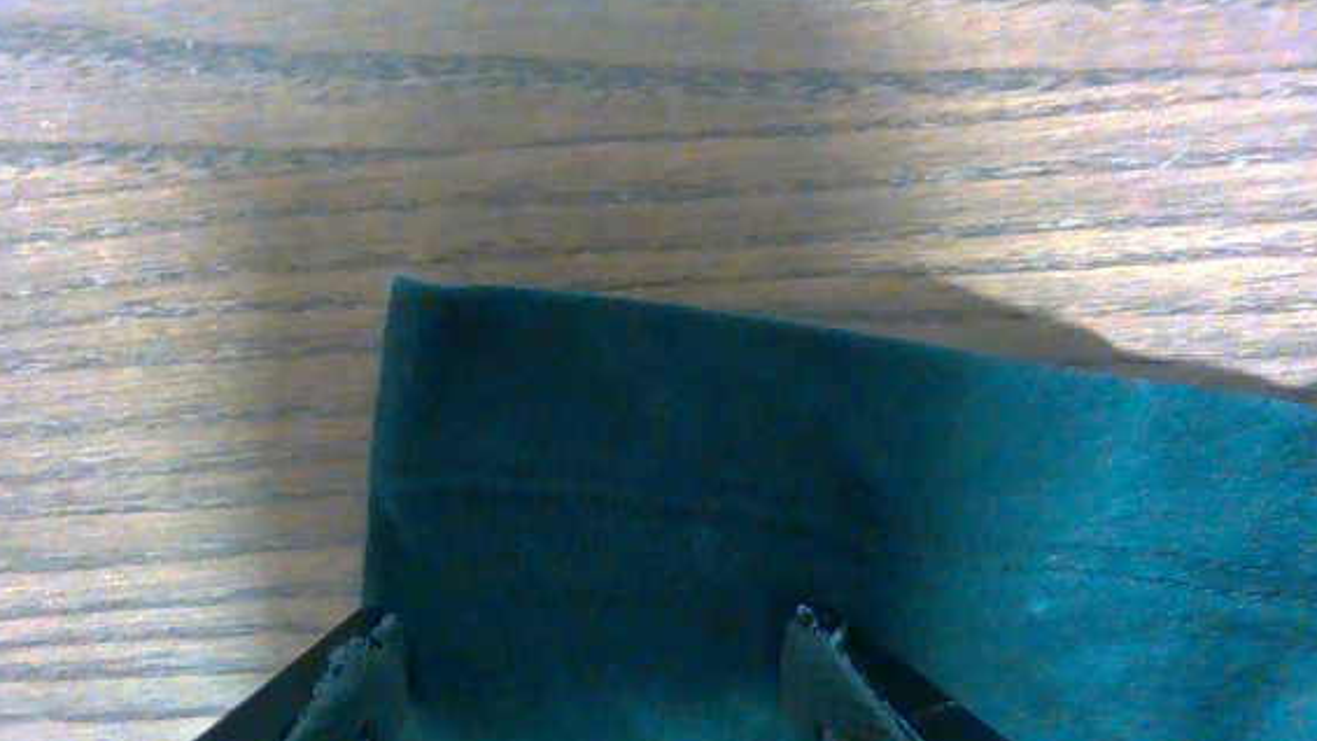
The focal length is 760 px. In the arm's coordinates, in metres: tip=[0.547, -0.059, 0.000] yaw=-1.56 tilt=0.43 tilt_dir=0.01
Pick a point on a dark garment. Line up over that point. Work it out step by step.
Dark garment: at (665, 469)
Where the gripper would land: (588, 634)
Error right in the image: about 0.009 m
Error up in the image: about 0.022 m
Image right, in the arm's axes = (cos(yaw), sin(yaw)) = (cos(-1.56), sin(-1.56)) = (0.011, -1.000)
Image up, in the arm's axes = (-sin(yaw), cos(yaw)) = (1.000, 0.011)
Move = error right * image right + error up * image up = 0.009 * (0.011, -1.000) + 0.022 * (1.000, 0.011) = (0.022, -0.009) m
Target = tip + move = (0.547, -0.059) + (0.022, -0.009) = (0.569, -0.068) m
Distance to move = sqrt(0.022^2 + (-0.009)^2) = 0.024 m
Lined up to begin with (within 0.02 m)? 0.024 >= 0.02, so no
